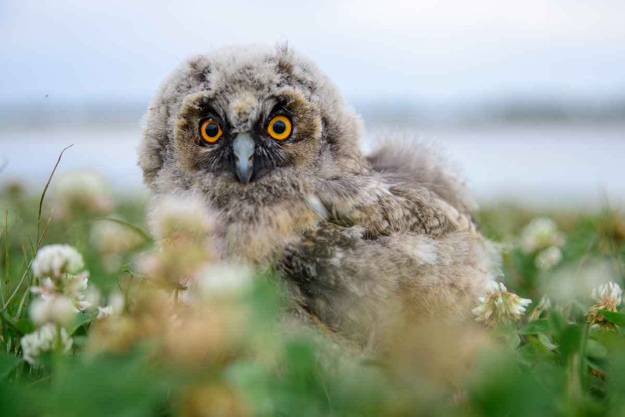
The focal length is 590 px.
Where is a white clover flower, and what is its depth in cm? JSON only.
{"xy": [182, 218], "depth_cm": 18.9}
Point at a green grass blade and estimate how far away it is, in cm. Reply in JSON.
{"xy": [46, 189], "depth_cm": 18.1}
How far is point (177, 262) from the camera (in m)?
0.148
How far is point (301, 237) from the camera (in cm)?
18.2
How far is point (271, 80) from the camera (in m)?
0.204
